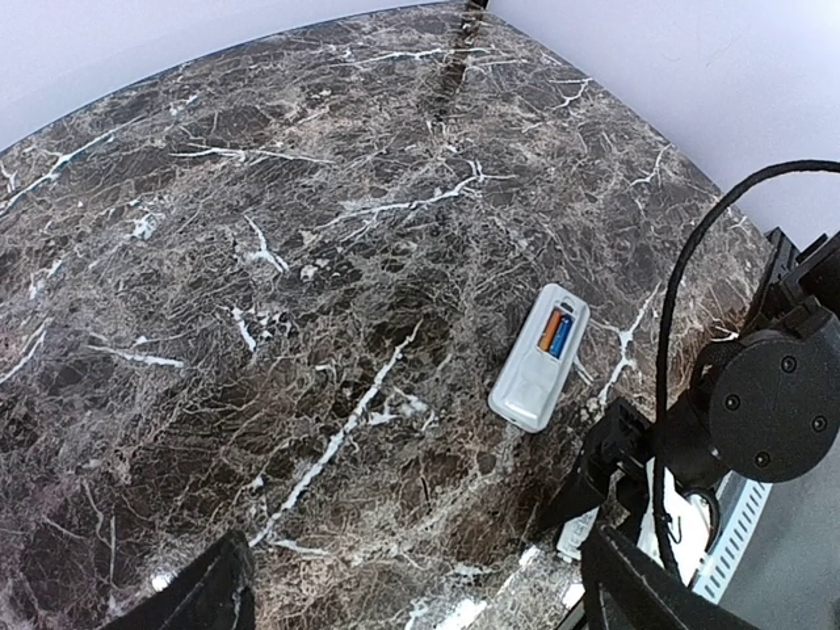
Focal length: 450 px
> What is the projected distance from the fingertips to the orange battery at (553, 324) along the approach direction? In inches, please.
10.2 in more.
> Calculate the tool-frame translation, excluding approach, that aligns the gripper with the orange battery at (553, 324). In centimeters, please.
You'd move 11.4 cm to the right and 6.3 cm down.
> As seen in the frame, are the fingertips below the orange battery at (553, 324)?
Yes.
